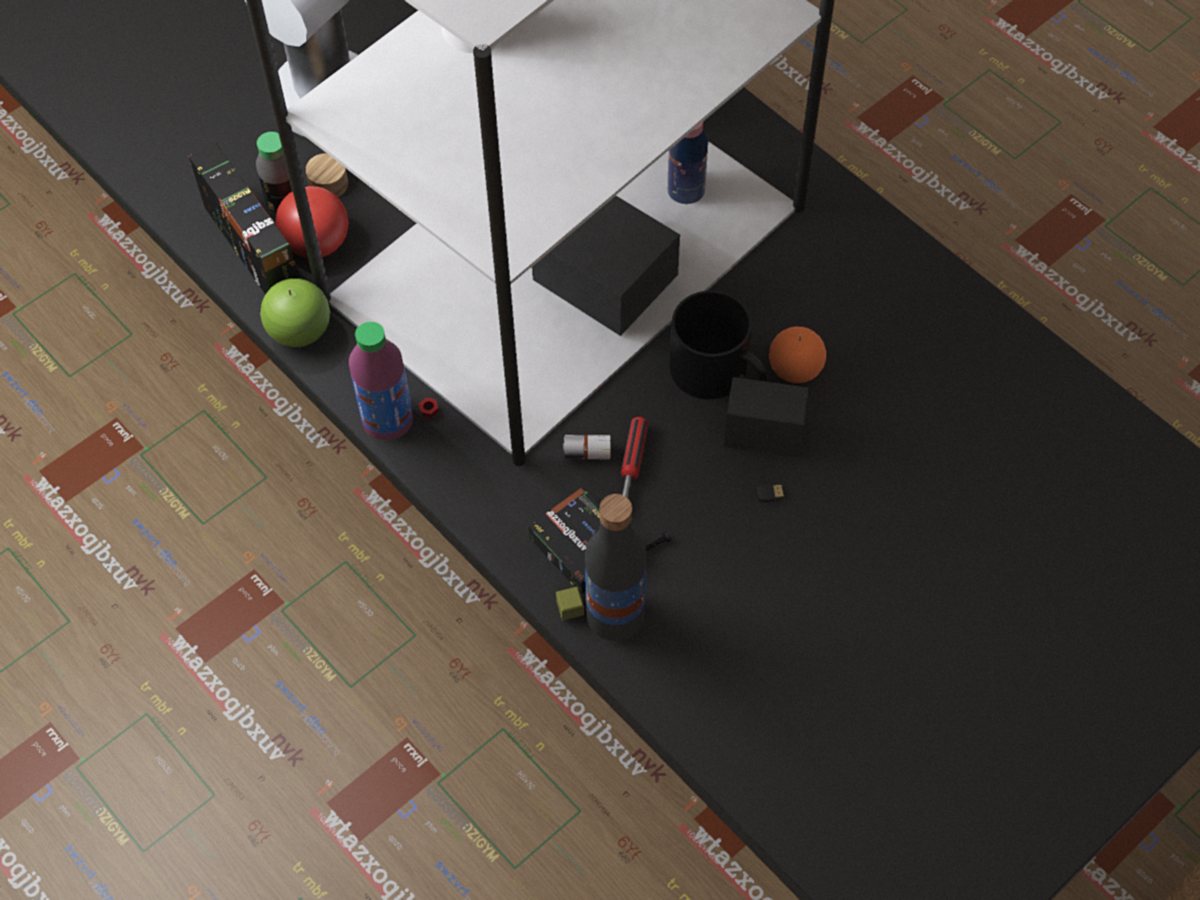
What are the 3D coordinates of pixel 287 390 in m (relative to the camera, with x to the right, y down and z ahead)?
(-0.494, -0.094, 2.851)

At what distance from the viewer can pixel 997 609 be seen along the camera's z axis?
1.879m

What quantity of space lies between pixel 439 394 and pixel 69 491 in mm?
984

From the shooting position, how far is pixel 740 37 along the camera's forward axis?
73.05 inches

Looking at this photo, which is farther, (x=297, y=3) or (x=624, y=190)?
(x=624, y=190)

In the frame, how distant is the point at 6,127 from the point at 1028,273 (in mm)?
1765

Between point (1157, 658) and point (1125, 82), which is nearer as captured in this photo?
point (1157, 658)

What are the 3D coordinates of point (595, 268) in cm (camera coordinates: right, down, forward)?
(-0.5, -20.2, 200.3)

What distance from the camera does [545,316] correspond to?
206.5 centimetres

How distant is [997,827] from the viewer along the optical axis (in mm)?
1760

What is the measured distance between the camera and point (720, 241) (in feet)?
6.950

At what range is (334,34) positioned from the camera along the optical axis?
210.6cm

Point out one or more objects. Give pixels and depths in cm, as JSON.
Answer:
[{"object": "screwdriver", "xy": [634, 452], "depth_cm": 195.7}, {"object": "bottle", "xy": [615, 573], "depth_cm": 173.9}]

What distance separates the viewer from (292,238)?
206.6cm

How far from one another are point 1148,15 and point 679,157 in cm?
154.0

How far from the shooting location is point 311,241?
6.485ft

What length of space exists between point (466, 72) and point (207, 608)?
44.13 inches

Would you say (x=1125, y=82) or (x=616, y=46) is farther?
(x=1125, y=82)
